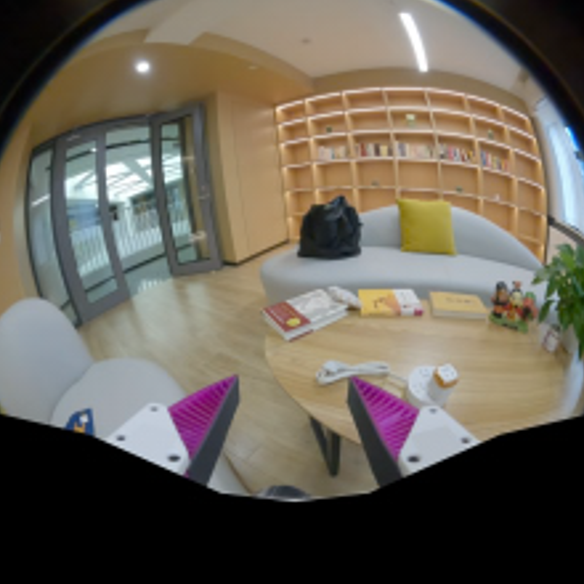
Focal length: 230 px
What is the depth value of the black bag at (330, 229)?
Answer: 1.232m
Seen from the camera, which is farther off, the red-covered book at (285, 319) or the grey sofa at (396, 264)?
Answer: the grey sofa
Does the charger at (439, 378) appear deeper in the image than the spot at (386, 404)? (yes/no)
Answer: yes
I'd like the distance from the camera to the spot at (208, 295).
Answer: 1.992m
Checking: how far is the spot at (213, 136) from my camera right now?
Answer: 2.024m
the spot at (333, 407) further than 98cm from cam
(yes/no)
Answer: no
